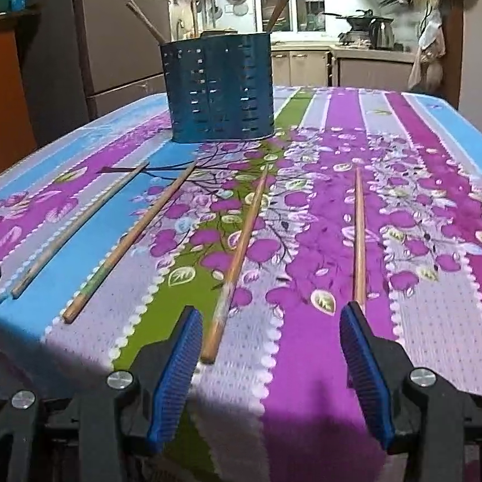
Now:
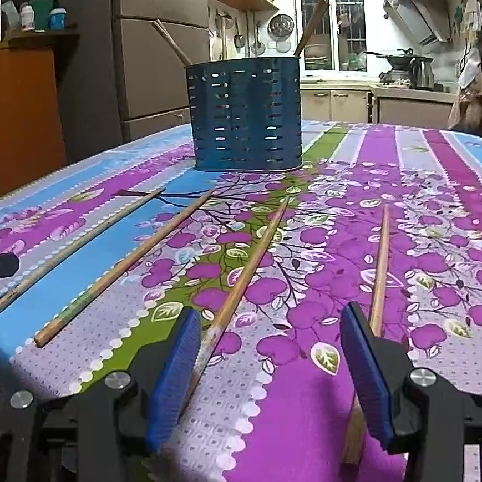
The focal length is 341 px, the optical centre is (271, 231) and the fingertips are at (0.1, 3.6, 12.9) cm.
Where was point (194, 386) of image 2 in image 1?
[220, 336]
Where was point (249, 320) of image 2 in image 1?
[255, 276]
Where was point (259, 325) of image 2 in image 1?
[264, 280]
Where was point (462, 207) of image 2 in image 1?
[425, 169]
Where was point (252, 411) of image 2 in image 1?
[272, 349]
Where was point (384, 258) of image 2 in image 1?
[361, 217]
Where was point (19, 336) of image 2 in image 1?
[44, 317]
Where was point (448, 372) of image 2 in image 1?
[423, 308]
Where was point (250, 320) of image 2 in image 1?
[255, 276]
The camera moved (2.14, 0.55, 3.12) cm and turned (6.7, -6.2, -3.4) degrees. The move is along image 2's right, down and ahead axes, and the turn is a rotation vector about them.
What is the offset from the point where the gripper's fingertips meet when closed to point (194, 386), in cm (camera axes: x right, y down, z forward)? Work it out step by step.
Same point in image 1: (220, 336)
Lens distortion: too large to triangulate
Depth: about 13.6 cm
Right of the camera: about -3.4 cm
Down from the camera: about 6.8 cm
From the fingertips = (right, down, depth) - fingertips = (-3.4, 6.8, 13.6) - (0.1, 3.6, 12.9) = (-3.5, 3.2, 0.7) cm
If I closed now, would that point be between the fingertips? no
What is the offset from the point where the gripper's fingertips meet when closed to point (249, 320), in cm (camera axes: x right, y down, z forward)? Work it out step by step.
Same point in image 1: (255, 276)
Lens distortion: small
With the camera's turn undone = (255, 276) rotated by (-6.7, 6.2, 3.4) degrees = (288, 317)
Disparity in x = 288 - 249 = 39 px
Pixels from centre = 288 - 271 = 17 px
Depth = (focal length * move right - pixels from centre * move ahead) / disparity = (341 * 2.14 - 17 * 3.12) / 39 = (729.74 - 53.04) / 39 = 676.7 / 39 = 17.4 cm
Right of the camera = (x - centre x) * depth / focal length = (249 - 271) * 17.4 / 341 = -1.1 cm
Down from the camera = (y - centre y) * depth / focal length = (320 - 231) * 17.4 / 341 = 4.5 cm
From the fingertips = (right, down, depth) - fingertips = (-1.1, 4.5, 17.4) - (0.1, 3.6, 12.9) = (-1.2, 0.9, 4.5) cm
If I closed now, would that point be between the fingertips? no
